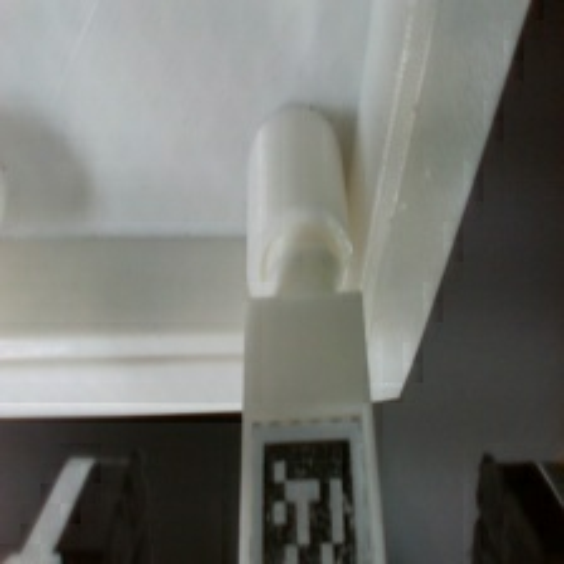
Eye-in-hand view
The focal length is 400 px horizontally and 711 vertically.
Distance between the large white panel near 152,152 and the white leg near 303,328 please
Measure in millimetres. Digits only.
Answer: 66
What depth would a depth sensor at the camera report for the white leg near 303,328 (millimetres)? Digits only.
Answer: 103
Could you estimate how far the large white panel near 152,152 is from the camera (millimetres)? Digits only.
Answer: 133
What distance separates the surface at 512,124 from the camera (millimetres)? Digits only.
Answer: 138
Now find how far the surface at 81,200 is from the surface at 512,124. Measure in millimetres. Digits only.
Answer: 151
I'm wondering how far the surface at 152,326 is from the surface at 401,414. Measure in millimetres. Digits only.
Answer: 149
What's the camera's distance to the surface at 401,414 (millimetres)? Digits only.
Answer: 228
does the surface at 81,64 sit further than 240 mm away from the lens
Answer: nope
